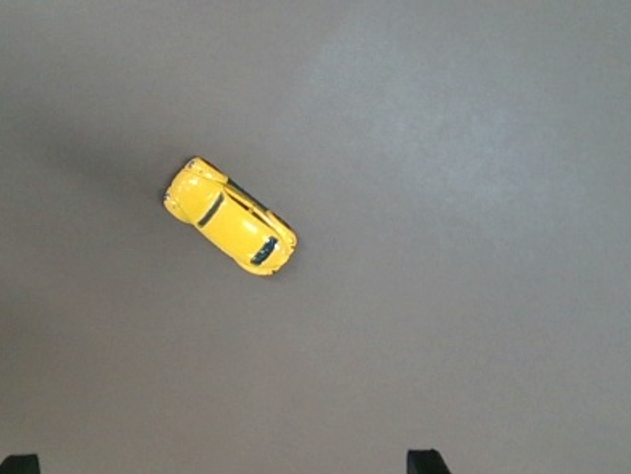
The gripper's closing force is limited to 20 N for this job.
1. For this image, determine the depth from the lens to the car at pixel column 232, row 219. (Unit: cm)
Around 43.9 cm.
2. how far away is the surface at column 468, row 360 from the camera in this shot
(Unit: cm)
Depth: 50.4 cm.
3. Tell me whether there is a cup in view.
No, there is no cup in view.
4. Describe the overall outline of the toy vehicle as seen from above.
A rounded oblong.
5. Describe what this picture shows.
A small yellow toy car sits on a plain grey surface, with two dark gripper tips showing at the bottom edge.
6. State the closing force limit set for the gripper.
The closing force limit is 20 N.
